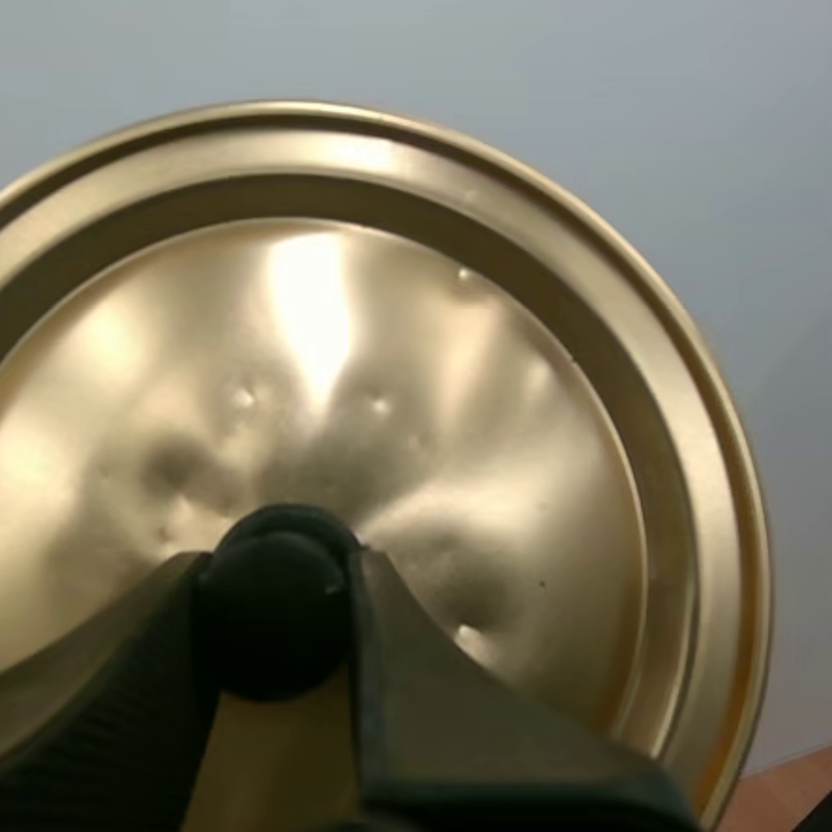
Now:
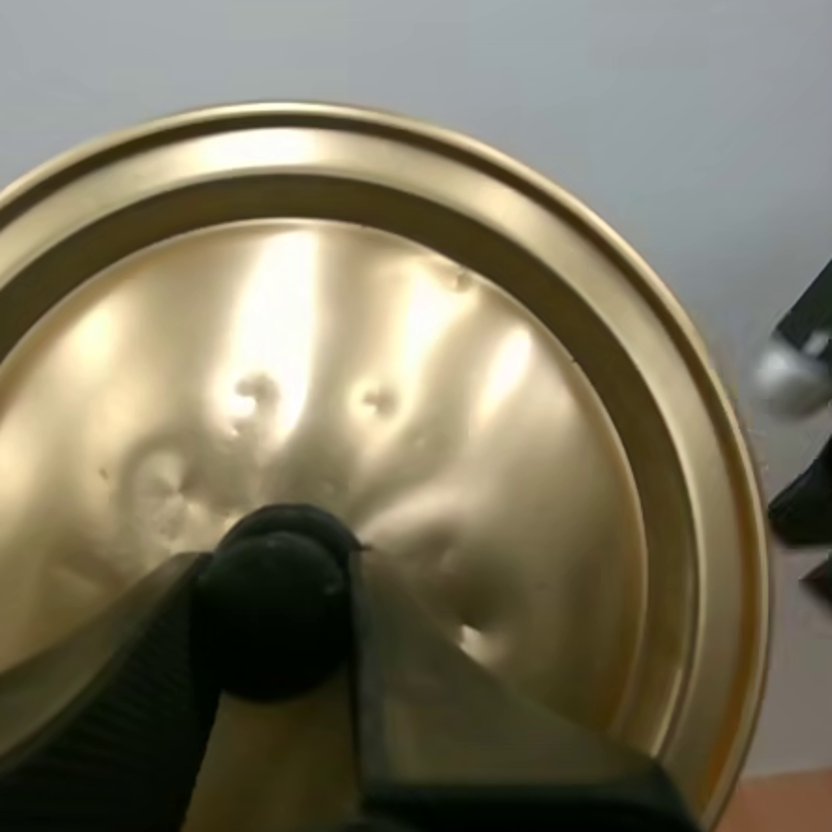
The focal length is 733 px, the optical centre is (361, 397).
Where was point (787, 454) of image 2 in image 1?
hidden
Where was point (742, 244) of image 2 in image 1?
hidden
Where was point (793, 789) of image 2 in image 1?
out of view
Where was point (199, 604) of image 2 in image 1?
on the gripper
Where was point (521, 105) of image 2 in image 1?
hidden
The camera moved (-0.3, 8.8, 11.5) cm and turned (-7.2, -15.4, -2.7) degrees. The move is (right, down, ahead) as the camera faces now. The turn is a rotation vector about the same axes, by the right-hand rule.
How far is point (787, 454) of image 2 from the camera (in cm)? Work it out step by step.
In image 1: hidden, so can't triangulate
Estimated depth ≈ 41.9 cm
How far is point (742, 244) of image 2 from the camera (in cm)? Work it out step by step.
In image 1: hidden, so can't triangulate
Estimated depth ≈ 37.1 cm
